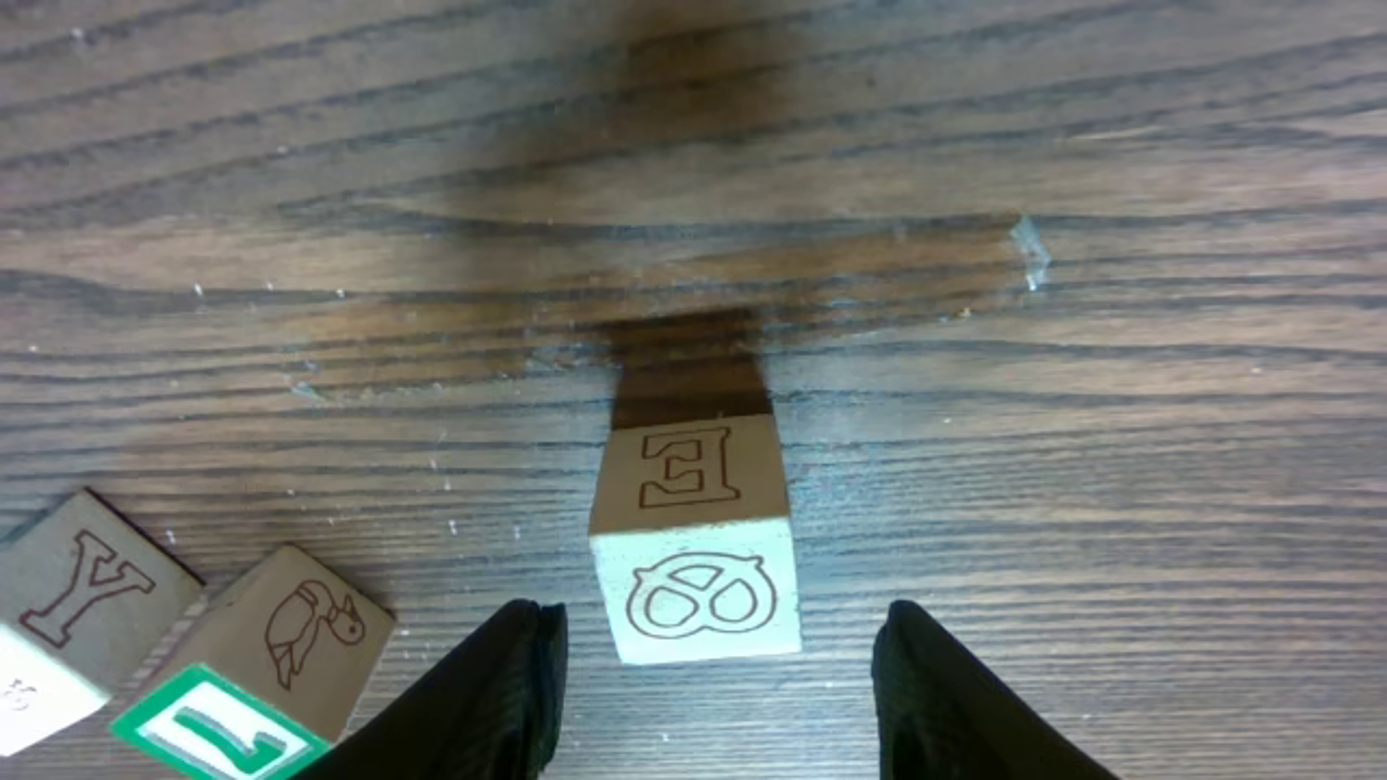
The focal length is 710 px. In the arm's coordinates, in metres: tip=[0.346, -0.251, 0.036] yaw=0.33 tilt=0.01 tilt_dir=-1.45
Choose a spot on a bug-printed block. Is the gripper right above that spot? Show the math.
Bug-printed block: pixel (690, 540)
Going straight down, the gripper lands at: (690, 574)
Error right in the image: about 0.000 m
Error up in the image: about 0.006 m
Image right, in the arm's axes = (cos(yaw), sin(yaw)) = (cos(0.33), sin(0.33)) = (0.946, 0.324)
Image up, in the arm's axes = (-sin(yaw), cos(yaw)) = (-0.324, 0.946)
Move = error right * image right + error up * image up = 0.000 * (0.946, 0.324) + 0.006 * (-0.324, 0.946) = (-0.002, 0.006) m
New position = tip + move = (0.346, -0.251) + (-0.002, 0.006) = (0.344, -0.245) m
Length of the move = sqrt((-0.002)^2 + 0.006^2) = 0.006 m
Lined up (within 0.02 m)? 0.006 < 0.02, so yes
